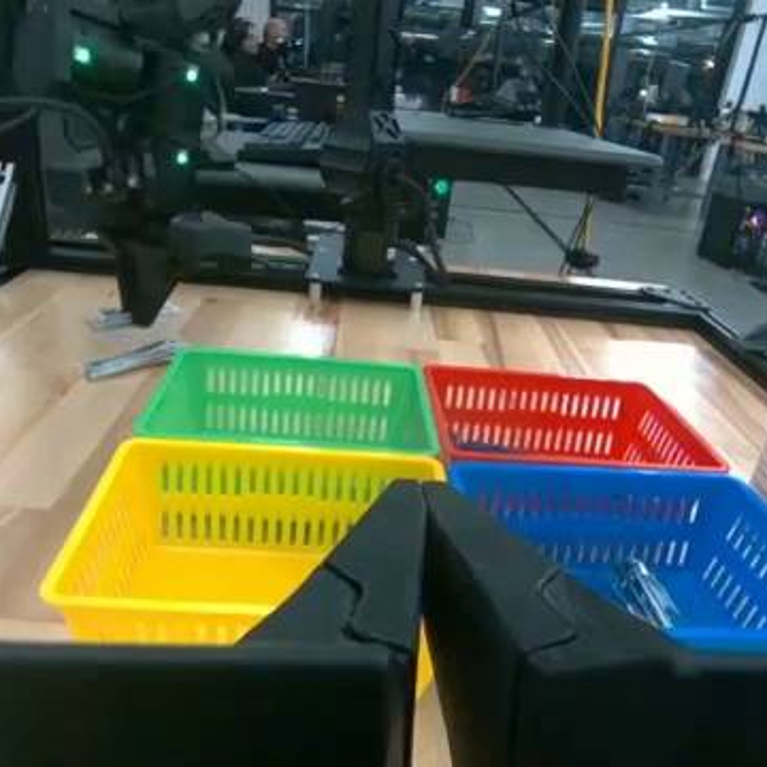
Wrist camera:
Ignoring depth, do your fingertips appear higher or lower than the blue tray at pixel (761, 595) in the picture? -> Higher
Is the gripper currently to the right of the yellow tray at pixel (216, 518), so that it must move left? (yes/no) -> Yes
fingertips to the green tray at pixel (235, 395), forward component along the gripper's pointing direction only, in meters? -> 0.315 meters
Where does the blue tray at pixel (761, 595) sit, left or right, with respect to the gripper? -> Right
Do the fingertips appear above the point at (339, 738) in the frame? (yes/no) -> Yes
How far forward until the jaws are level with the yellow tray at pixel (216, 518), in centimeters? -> 20.0 centimeters
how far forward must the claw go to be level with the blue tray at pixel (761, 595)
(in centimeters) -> 16.1 centimeters
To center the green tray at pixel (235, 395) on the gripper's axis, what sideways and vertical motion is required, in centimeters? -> 9.4 centimeters to the left, then 10.3 centimeters down
